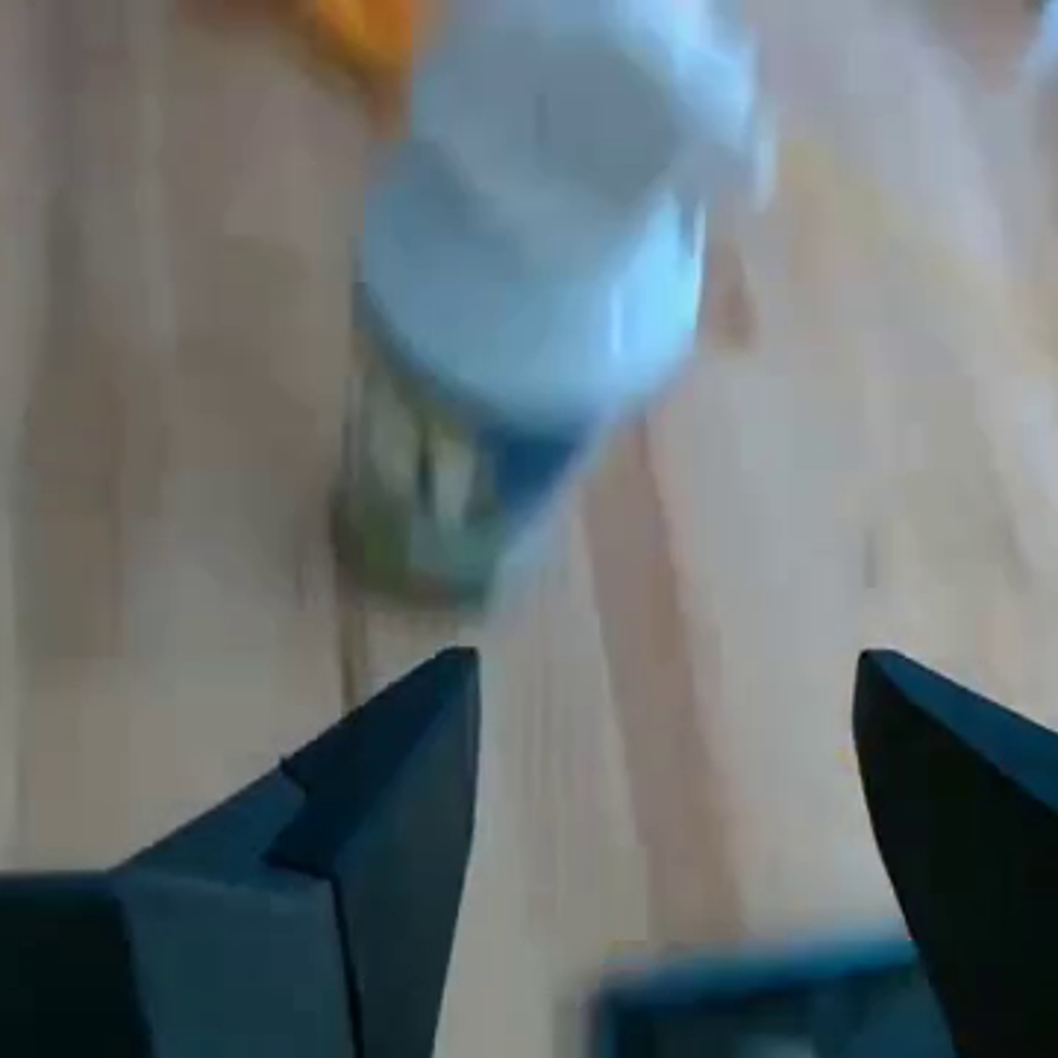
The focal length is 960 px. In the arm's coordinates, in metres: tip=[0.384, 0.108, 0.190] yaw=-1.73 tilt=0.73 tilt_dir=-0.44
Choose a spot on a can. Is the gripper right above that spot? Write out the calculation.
Can: pixel (512, 295)
Going straight down, the gripper lands at: (469, 800)
Gap right in the image ~ -0.016 m (measured in the arm's xy plane; from this camera angle, the point appears right of the landing spot)
Gap up in the image ~ 0.077 m
Image right, in the arm's axes = (cos(yaw), sin(yaw)) = (cos(-1.73), sin(-1.73)) = (-0.159, -0.987)
Image up, in the arm's axes = (-sin(yaw), cos(yaw)) = (0.987, -0.159)
Move = gap right * image right + gap up * image up = -0.016 * (-0.159, -0.987) + 0.077 * (0.987, -0.159) = (0.079, 0.004) m
New position = tip + move = (0.384, 0.108) + (0.079, 0.004) = (0.463, 0.112) m
Distance to move = sqrt(0.079**2 + 0.004**2) = 0.079 m
Lined up (within 0.02 m)? 0.079 >= 0.02, so no
